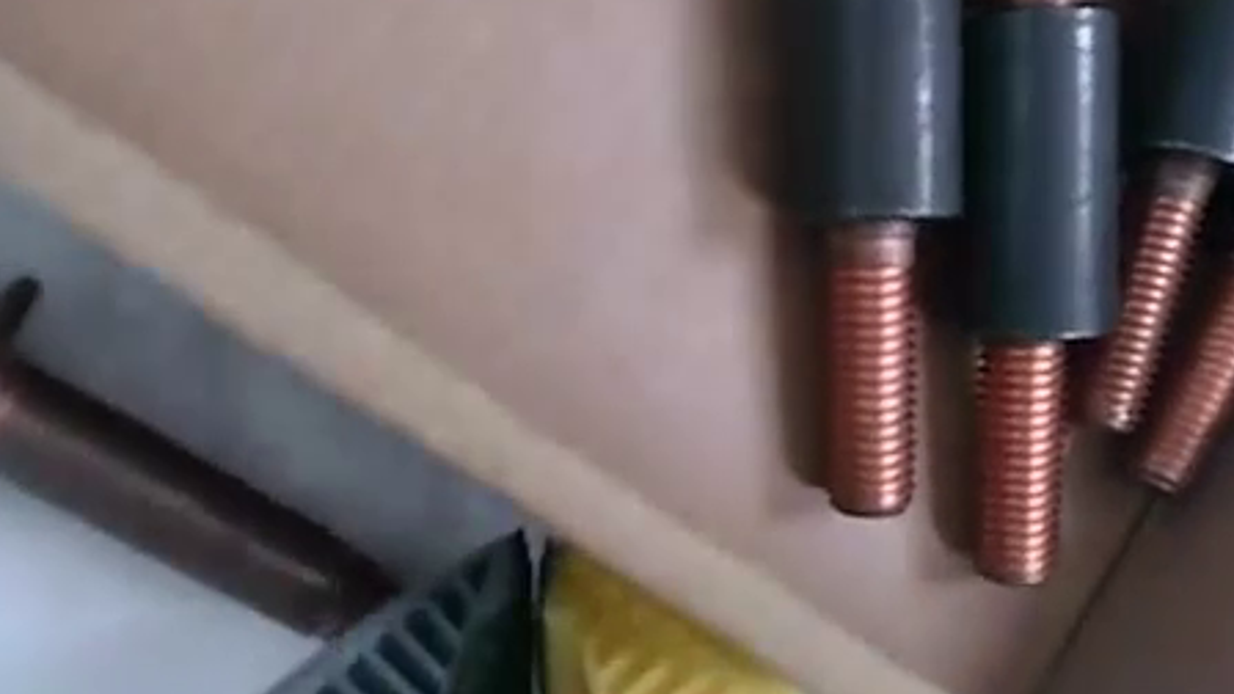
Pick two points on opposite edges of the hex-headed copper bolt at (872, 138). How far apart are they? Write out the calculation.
Actual size ~ 1.6 cm
Endpoints: (789, 135), (957, 142)
Size in the image = sqrt((957 - 789)**2 + (142 - 135)**2) = 168 px
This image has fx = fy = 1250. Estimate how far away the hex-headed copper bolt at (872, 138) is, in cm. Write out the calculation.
Distance from the camera = focal length * actual size / size in the image = 1250 * 1.6 / 168 = 11.9 cm
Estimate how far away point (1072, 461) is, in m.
0.15
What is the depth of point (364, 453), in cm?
12.3
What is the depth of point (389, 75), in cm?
11.7
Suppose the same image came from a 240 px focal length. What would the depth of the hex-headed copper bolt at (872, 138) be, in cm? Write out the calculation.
Distance from the camera = focal length * actual size / size in the image = 240 * 1.6 / 168 = 2.3 cm
